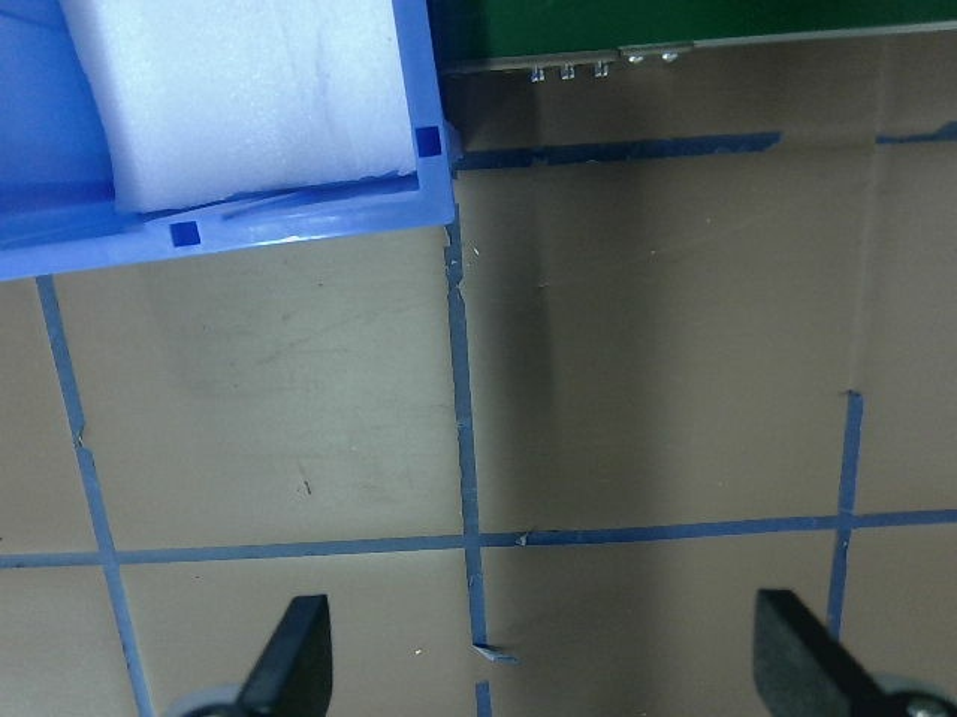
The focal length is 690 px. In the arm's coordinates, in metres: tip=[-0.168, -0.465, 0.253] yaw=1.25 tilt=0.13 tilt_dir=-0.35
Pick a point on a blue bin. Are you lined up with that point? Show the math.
Blue bin: pixel (57, 118)
Going straight down, the gripper lands at: (506, 351)
Error right in the picture ~ -0.213 m
Error up in the picture ~ 0.133 m
Picture right, in the arm's axes = (cos(yaw), sin(yaw)) = (cos(1.25), sin(1.25)) = (0.315, 0.949)
Picture up, in the arm's axes = (-sin(yaw), cos(yaw)) = (-0.949, 0.315)
Move = error right * picture right + error up * picture up = -0.213 * (0.315, 0.949) + 0.133 * (-0.949, 0.315) = (-0.193, -0.160) m
New position = tip + move = (-0.168, -0.465) + (-0.193, -0.160) = (-0.361, -0.625) m
Distance to move = sqrt((-0.193)**2 + (-0.160)**2) = 0.251 m
Lined up (within 0.02 m)? 0.251 >= 0.02, so no
